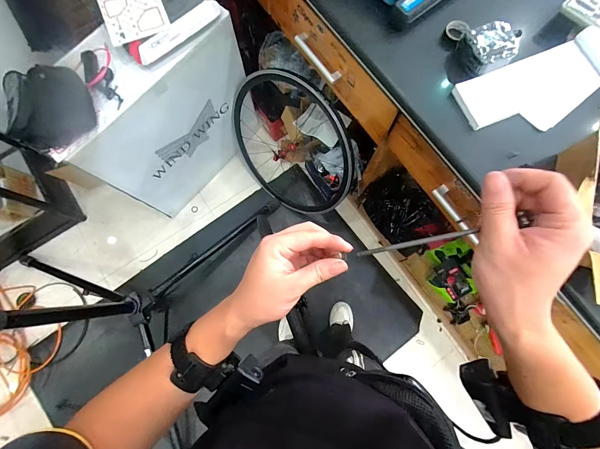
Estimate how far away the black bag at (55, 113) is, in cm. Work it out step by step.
Edge pixels: (7, 112), (97, 113)
Real size ≈ 24.7 cm
Size in pixels = √((97 − 7)² + (113 − 112)²) = 90 px
Focal length ≈ 290 px
Depth = focal length × real size ÷ size in pixels = 290 × 24.7 ÷ 90 = 79.6 cm
